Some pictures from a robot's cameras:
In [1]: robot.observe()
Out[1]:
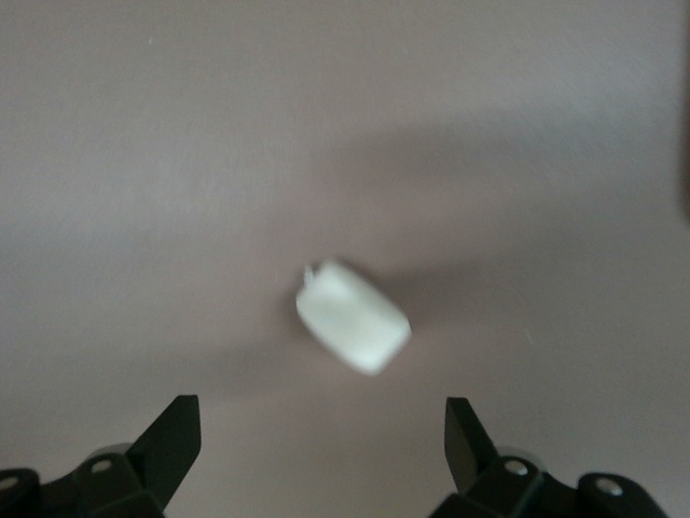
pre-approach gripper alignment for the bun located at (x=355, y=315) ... 0.01 m right; 0.03 m up
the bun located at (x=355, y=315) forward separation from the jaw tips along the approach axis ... 0.07 m
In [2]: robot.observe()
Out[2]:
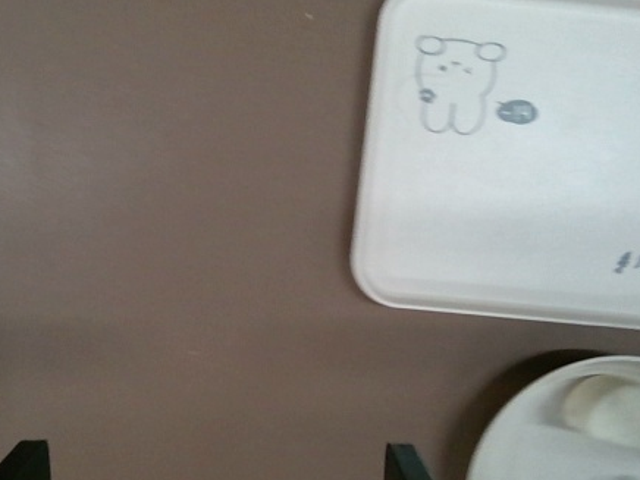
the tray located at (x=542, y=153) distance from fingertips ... 0.34 m
